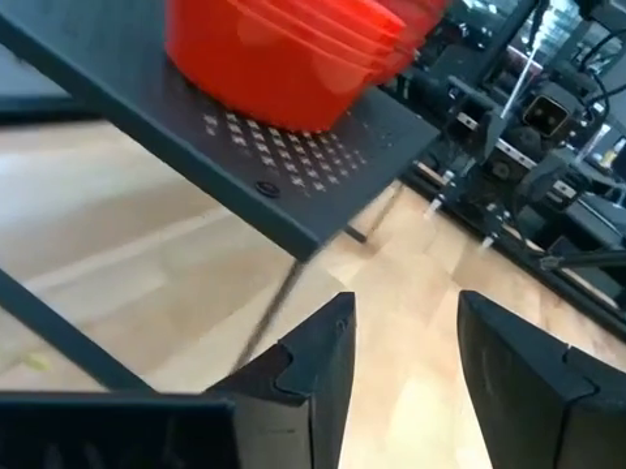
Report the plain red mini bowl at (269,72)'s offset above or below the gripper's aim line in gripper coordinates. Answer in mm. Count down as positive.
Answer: -61
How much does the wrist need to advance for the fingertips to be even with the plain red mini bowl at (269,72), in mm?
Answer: 109
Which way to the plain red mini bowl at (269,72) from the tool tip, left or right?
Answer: left
